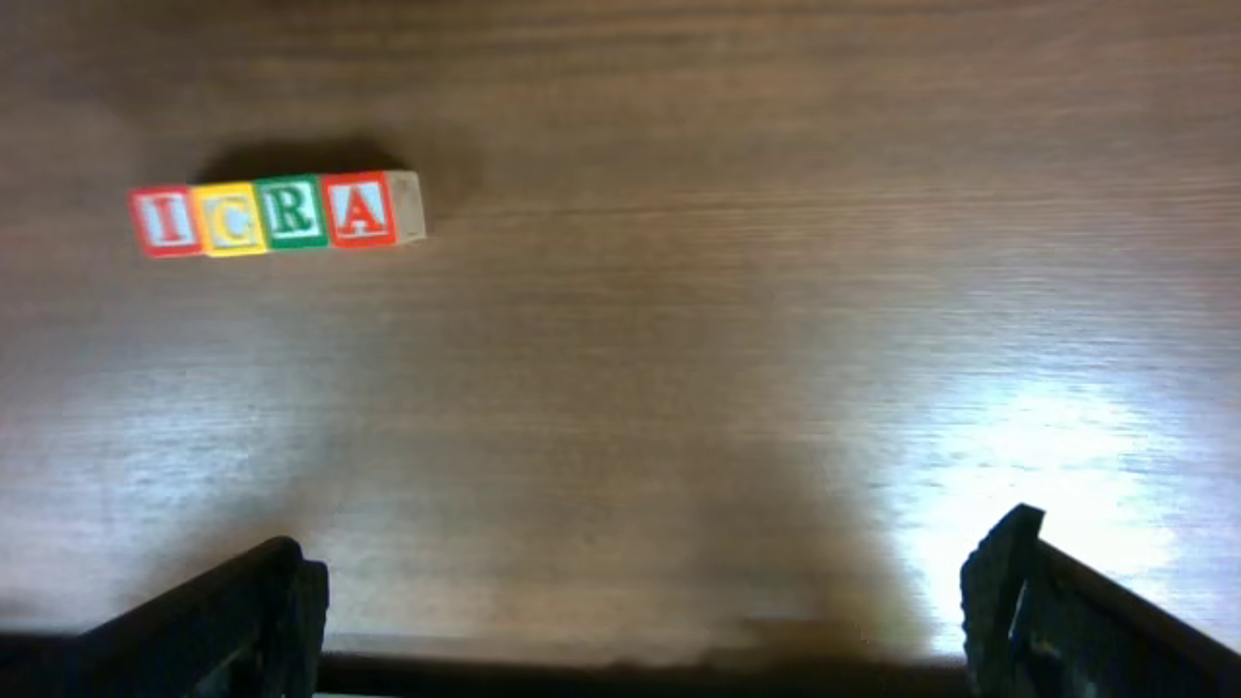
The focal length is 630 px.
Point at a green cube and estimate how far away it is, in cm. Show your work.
Position in the image: (291, 202)
Edge pixels: (285, 177), (297, 246)
Apparent size = √((297 − 285)² + (246 − 177)²) = 70 px
True size ≈ 2.9 cm
Distance from the camera = focal length × true size / apparent size = 630 × 2.9 / 70 = 26.1 cm
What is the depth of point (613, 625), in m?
0.337
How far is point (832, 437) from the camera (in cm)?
29.4
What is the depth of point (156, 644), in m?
0.062
